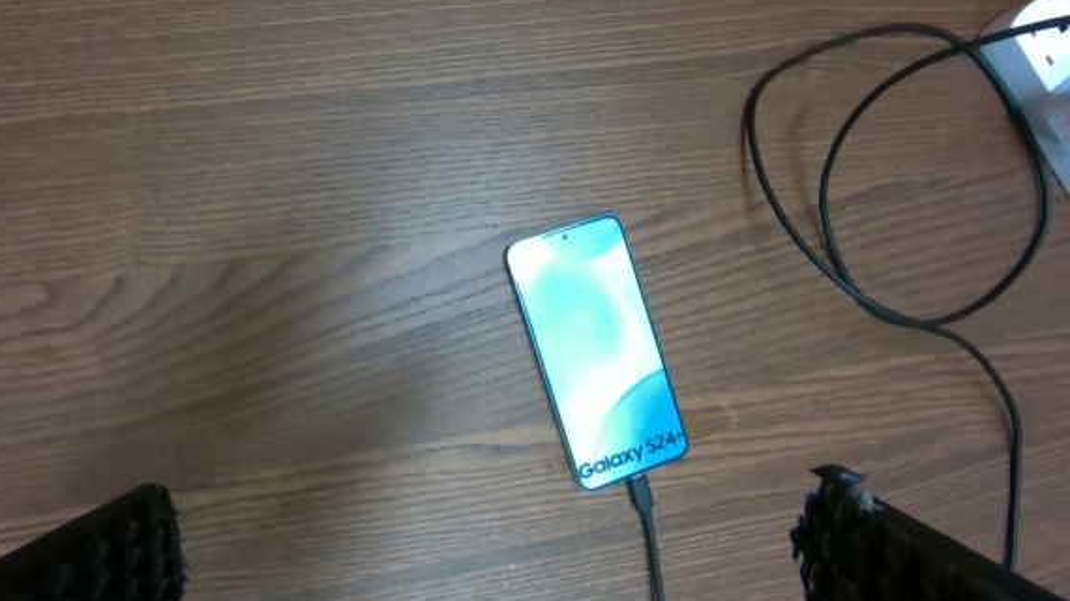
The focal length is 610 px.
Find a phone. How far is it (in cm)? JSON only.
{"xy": [572, 270], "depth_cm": 36.9}
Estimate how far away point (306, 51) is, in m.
0.35
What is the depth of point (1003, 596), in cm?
6.5
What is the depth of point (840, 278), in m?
0.41
